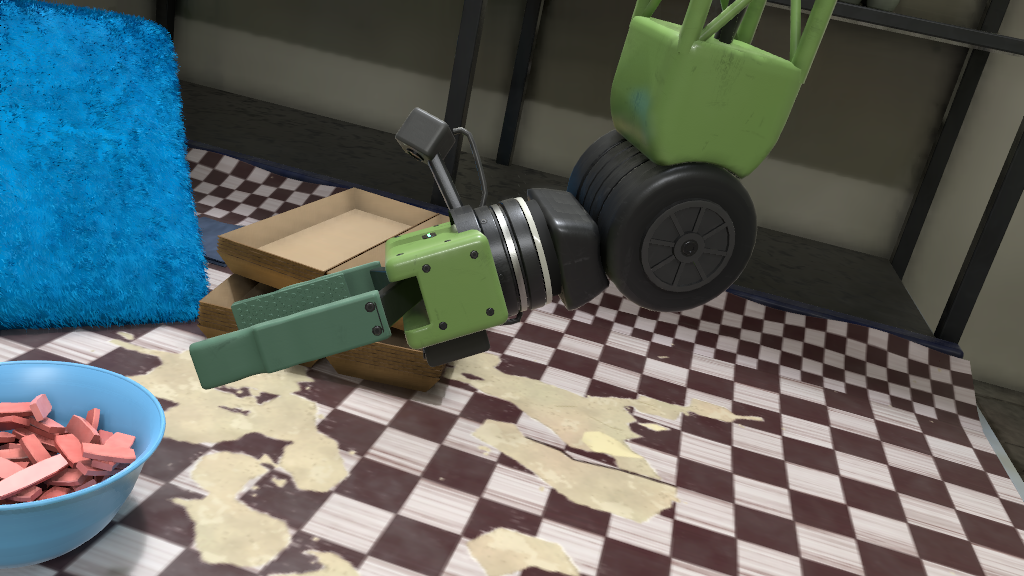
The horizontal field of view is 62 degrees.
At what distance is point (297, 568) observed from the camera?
25.27 inches

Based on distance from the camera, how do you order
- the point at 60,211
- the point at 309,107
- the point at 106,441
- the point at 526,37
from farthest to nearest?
the point at 309,107 > the point at 526,37 > the point at 60,211 > the point at 106,441

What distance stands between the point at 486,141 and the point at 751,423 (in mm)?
1015

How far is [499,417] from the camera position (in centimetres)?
91.3

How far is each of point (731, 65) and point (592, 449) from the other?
21.69 inches

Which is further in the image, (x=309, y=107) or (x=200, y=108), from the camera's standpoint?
(x=309, y=107)

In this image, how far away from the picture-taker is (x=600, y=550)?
734mm

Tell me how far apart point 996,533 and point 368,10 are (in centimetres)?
150.3

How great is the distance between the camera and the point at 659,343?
1193 millimetres

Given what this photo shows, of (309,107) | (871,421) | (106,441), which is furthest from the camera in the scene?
(309,107)

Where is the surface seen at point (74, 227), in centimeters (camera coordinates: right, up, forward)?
(-46.8, 6.5, 90.6)

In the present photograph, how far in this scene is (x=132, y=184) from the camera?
0.962 m

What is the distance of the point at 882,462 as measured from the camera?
99.1 cm

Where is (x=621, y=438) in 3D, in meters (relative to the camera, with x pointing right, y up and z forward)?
(0.119, -0.164, 0.923)

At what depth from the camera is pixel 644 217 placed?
436mm

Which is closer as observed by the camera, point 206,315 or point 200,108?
point 206,315

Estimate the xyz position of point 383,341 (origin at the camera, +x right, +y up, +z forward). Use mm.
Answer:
(-146, -61, 963)

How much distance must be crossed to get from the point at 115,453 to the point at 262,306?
20.4 cm

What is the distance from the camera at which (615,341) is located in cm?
116.9

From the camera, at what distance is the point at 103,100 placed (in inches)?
38.54

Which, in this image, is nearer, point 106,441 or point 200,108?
point 106,441

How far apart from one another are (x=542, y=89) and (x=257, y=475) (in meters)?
1.225

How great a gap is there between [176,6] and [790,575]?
1.787 m
